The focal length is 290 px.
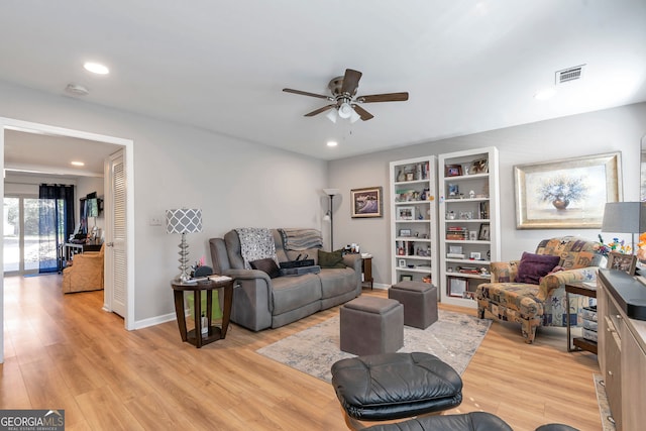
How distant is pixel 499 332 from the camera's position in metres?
3.12

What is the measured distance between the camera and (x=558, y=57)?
7.63ft

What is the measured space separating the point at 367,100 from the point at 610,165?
10.0 ft

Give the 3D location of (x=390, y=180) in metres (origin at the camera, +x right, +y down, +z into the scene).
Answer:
(1.16, -0.61, 5.04)

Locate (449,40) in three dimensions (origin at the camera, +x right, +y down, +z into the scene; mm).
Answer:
(905, -1247, 2074)

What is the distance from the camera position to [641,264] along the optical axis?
205cm

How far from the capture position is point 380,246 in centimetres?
527

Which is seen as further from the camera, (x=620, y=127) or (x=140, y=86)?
(x=620, y=127)

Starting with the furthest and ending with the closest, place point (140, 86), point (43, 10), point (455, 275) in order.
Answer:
1. point (455, 275)
2. point (140, 86)
3. point (43, 10)

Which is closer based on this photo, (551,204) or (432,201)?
(551,204)

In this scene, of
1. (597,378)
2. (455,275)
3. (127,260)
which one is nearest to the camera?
(597,378)

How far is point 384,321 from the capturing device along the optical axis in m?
2.51

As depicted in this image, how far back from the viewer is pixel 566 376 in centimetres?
223

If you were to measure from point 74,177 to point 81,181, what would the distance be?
275 millimetres

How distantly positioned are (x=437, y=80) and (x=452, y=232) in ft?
8.08

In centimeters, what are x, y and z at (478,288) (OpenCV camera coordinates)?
(185, 86, 345)

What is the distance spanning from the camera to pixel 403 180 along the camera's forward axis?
4.92m

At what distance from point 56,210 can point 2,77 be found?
6602 millimetres

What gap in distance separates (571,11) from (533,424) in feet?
8.29

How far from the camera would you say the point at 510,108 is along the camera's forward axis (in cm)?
336

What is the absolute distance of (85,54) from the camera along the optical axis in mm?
2205

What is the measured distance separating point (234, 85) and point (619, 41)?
3.05 m

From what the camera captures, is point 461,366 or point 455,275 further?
point 455,275
